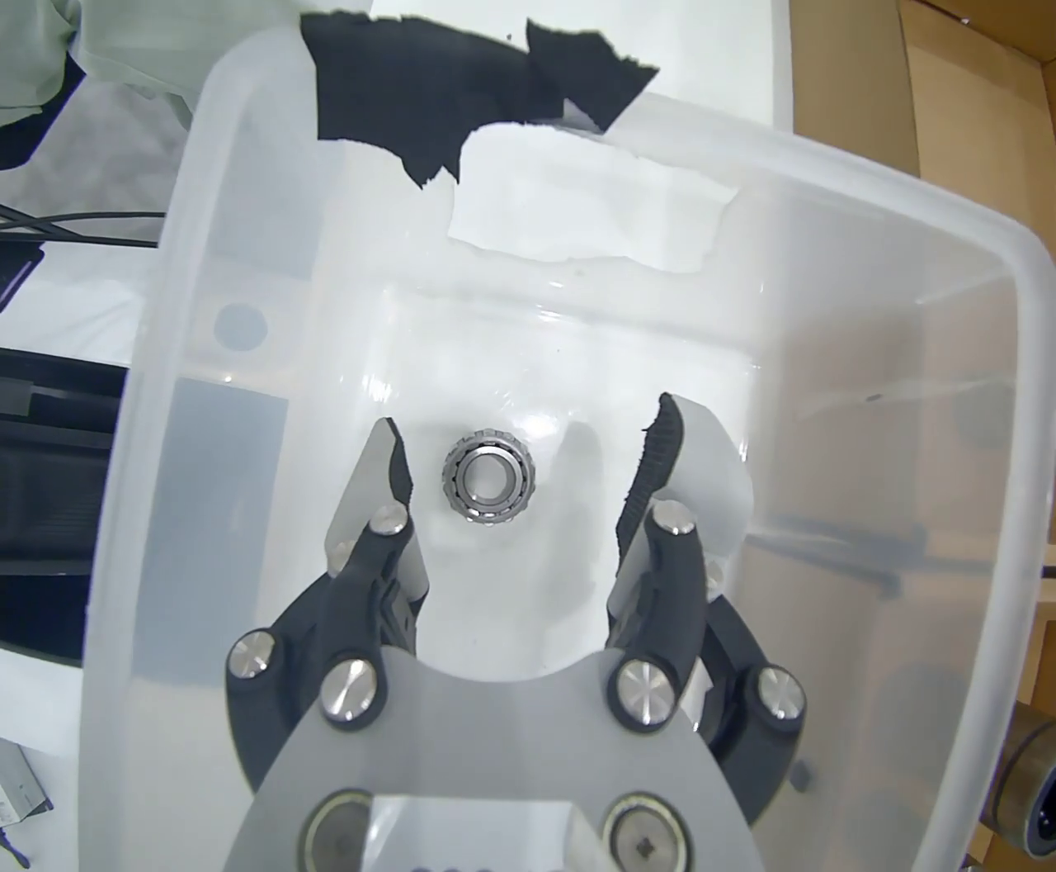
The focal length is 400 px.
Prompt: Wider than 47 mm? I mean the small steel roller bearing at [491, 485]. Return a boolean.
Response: false

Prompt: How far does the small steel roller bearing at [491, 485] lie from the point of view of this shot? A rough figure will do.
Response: About 6 in.

